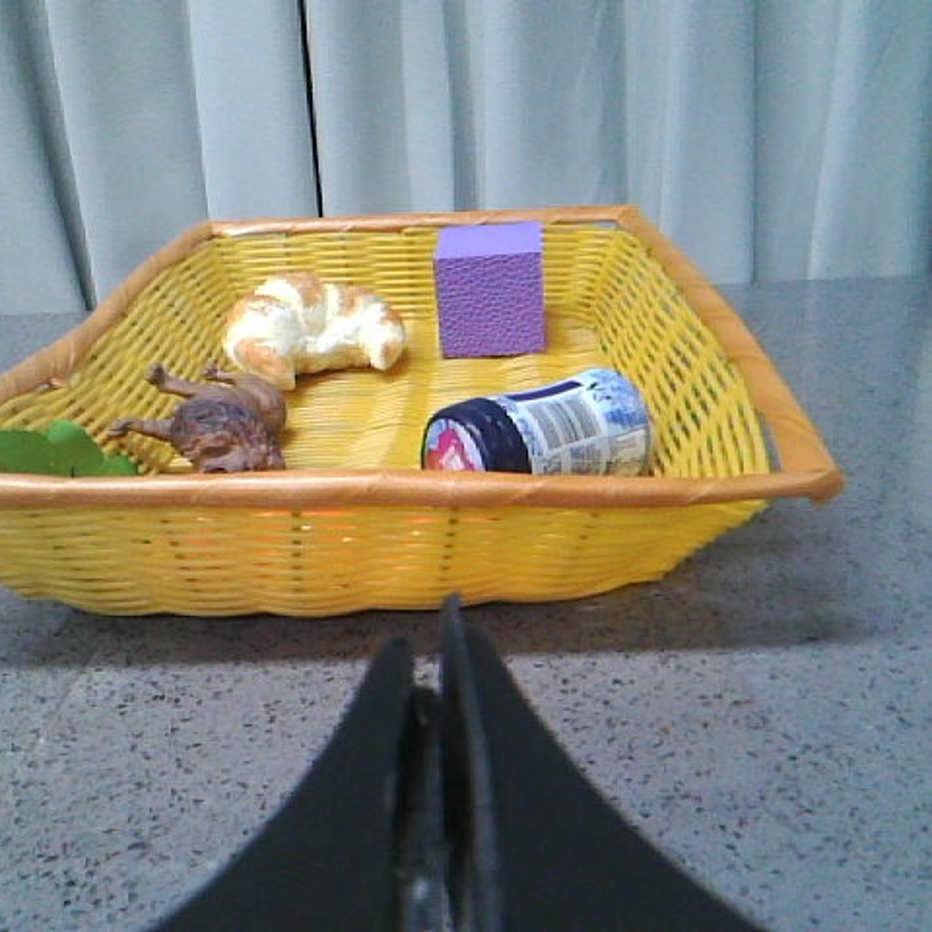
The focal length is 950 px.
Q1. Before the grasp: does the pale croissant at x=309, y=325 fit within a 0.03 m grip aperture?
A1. no

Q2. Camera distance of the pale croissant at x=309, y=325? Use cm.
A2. I'd estimate 51.9 cm.

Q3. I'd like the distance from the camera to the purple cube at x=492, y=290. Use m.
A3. About 0.526 m from the camera.

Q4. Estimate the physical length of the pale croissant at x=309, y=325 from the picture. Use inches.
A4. 3.7 in or so.

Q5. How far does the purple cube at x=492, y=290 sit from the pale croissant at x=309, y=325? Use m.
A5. Looks like 0.102 m.

